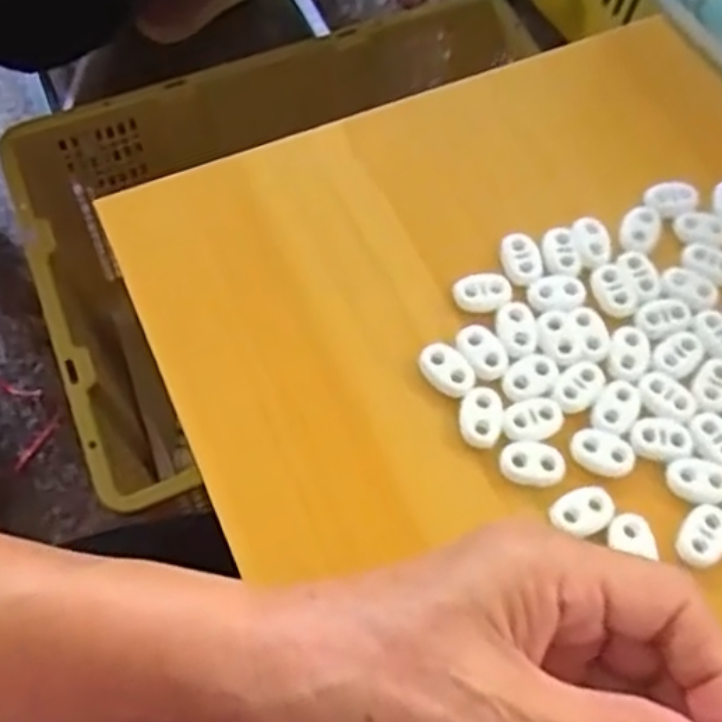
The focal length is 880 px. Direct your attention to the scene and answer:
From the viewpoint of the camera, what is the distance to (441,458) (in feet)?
1.073

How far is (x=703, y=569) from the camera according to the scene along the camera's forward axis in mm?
309

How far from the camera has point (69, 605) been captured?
0.253 m

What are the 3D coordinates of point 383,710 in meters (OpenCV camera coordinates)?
(0.005, 0.088, 0.227)

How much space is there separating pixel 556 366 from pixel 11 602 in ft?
0.665

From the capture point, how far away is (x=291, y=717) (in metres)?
0.235

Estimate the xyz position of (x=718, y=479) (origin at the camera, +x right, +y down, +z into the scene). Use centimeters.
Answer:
(12.7, 4.2, 32.1)

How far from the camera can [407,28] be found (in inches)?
31.05

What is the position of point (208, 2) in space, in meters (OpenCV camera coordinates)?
(-0.187, -0.440, 1.057)

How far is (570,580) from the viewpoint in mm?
238

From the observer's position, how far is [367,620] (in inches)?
9.47

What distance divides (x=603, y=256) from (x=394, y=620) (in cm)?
18.2

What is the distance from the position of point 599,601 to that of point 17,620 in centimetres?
16.2

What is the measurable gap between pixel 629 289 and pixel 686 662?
0.508 feet

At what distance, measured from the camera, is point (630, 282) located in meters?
0.350

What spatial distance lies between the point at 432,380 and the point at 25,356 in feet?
2.180

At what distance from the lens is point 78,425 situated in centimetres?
61.7
